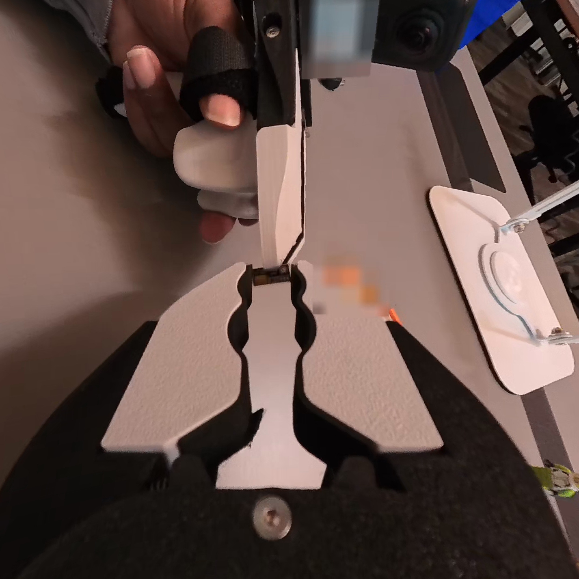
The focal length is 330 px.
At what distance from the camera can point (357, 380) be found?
0.078m

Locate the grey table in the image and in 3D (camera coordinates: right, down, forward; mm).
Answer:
(9,193), at (-141, -48, 155)

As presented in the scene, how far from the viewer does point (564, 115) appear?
1.816 m

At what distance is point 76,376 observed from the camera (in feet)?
0.474

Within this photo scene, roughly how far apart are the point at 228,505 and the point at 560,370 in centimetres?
44.0

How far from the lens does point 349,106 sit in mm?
348

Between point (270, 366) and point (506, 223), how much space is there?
0.359 meters

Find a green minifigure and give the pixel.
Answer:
(566, 481)

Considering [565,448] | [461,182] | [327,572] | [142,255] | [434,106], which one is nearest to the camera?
[327,572]

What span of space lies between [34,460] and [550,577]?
85 millimetres

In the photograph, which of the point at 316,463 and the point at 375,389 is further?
the point at 316,463

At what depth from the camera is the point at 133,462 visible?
0.059 meters

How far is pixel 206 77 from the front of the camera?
0.129m

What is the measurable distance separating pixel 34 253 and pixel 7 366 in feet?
0.177

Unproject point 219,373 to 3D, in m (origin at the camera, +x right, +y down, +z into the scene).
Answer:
(-0.017, 0.020, 0.078)

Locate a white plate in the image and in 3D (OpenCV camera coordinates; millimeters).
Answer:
(493, 285), at (210, -4, 352)

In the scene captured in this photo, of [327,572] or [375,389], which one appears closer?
[327,572]

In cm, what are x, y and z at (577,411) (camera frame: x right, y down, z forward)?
(30.3, 13.0, 36.5)

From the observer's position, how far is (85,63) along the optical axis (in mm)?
202

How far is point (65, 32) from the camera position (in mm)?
203
